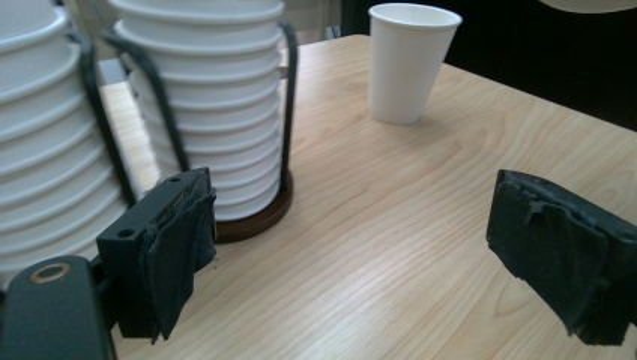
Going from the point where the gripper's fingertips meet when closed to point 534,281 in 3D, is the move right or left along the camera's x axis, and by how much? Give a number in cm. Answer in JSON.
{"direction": "right", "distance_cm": 4.5}

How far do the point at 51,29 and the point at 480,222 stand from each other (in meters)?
0.277

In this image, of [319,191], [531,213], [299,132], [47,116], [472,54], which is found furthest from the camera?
[472,54]

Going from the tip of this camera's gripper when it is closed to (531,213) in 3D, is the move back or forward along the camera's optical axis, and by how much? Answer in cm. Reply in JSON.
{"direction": "back", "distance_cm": 3.2}

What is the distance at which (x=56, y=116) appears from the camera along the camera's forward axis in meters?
0.131

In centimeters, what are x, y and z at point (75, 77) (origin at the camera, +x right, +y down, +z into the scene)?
(-10.3, -4.4, 13.8)

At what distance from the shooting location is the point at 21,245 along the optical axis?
14.2cm

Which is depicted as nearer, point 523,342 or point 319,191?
point 523,342

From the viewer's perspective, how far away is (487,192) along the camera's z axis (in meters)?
0.280

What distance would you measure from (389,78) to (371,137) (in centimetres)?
6.3

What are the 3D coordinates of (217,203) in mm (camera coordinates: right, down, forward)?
(-65, 16, 212)

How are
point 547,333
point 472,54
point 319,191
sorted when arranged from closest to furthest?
1. point 547,333
2. point 319,191
3. point 472,54

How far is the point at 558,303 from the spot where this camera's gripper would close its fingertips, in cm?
6.3

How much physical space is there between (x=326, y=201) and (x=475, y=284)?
0.390 ft

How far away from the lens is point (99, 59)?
1.367 m

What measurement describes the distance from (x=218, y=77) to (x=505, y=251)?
0.143 m

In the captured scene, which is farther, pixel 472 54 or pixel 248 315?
pixel 472 54

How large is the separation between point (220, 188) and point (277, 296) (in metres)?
0.075

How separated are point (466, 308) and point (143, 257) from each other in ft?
0.621

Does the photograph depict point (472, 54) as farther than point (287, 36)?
Yes

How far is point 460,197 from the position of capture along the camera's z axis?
0.274m

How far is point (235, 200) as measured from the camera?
0.215 meters

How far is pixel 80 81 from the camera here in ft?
0.458

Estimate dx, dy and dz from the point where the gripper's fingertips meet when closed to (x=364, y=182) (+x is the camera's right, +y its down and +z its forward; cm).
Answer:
(3.1, -0.4, 17.1)

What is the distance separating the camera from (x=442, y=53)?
1.046 feet

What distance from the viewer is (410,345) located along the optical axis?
0.573 ft

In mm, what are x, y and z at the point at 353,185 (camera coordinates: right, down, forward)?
(32, 5, 279)
